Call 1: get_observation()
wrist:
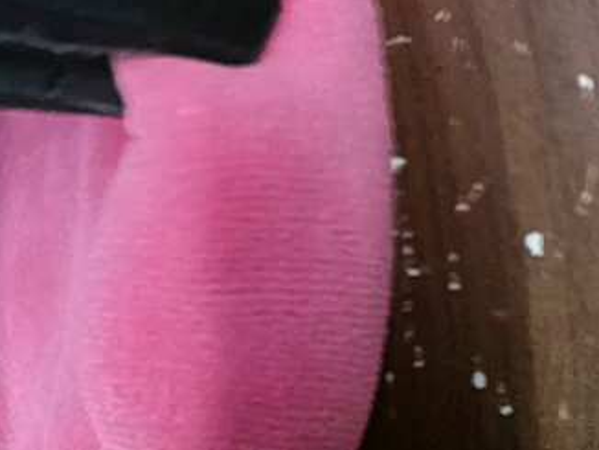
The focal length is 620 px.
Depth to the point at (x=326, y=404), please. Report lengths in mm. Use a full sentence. The z-distance from the camera to the point at (x=326, y=404) is 73 mm.
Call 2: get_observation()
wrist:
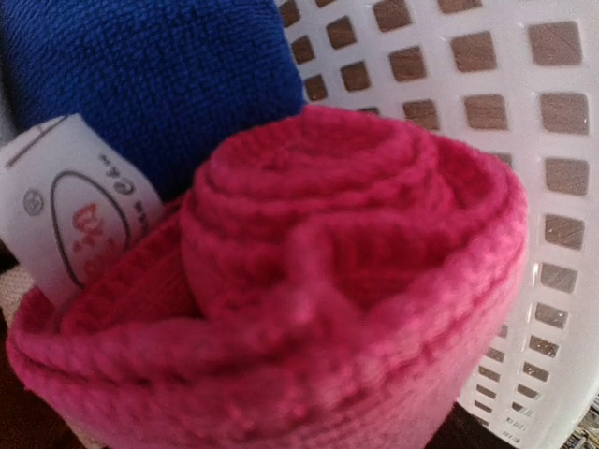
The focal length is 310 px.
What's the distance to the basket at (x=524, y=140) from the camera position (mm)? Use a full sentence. The basket at (x=524, y=140) is at a depth of 41 mm.
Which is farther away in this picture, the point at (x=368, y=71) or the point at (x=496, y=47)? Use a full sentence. Of the point at (x=368, y=71) and the point at (x=496, y=47), the one farther from the camera is the point at (x=368, y=71).
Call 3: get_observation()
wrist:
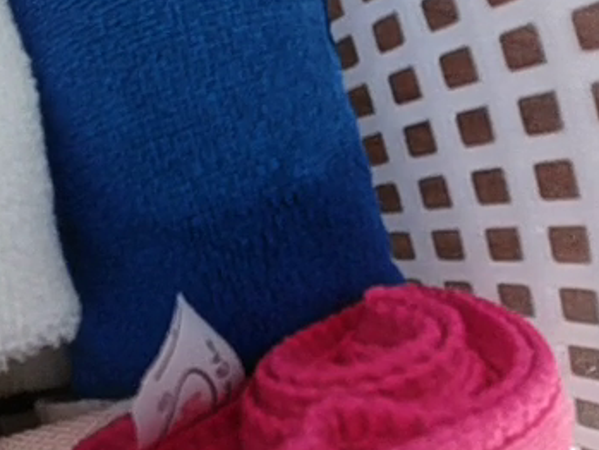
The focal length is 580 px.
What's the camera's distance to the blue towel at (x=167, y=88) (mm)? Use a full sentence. The range from the camera to the blue towel at (x=167, y=88) is 78 mm.
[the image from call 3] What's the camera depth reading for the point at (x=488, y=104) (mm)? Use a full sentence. The point at (x=488, y=104) appears at a camera distance of 89 mm.
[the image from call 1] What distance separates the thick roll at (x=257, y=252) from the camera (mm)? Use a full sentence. The thick roll at (x=257, y=252) appears at a camera distance of 70 mm.
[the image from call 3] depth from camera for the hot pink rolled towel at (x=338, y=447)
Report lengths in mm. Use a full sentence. Along the camera's viewing axis, the hot pink rolled towel at (x=338, y=447) is 66 mm out.
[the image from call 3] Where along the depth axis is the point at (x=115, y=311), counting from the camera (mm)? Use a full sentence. The picture puts the point at (x=115, y=311) at a depth of 84 mm.
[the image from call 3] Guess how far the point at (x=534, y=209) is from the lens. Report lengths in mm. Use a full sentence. The point at (x=534, y=209) is at a depth of 88 mm.
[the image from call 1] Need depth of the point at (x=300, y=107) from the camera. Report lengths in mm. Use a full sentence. In camera coordinates, the point at (x=300, y=107) has a depth of 78 mm.
